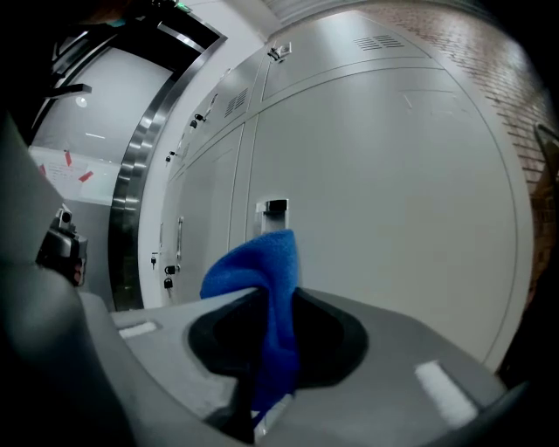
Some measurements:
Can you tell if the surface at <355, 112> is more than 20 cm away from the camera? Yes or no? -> no
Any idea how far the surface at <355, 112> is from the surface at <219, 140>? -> The 3D distance between the surface at <355, 112> and the surface at <219, 140> comes to 24.9 cm.
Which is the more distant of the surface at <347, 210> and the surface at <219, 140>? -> Between the surface at <347, 210> and the surface at <219, 140>, the one lying at greater depth is the surface at <219, 140>.
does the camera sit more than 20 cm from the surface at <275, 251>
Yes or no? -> no
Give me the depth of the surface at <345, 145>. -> The depth of the surface at <345, 145> is 10.0 cm.
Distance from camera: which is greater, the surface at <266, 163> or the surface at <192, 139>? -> Of the surface at <266, 163> and the surface at <192, 139>, the more remote from the camera is the surface at <192, 139>.
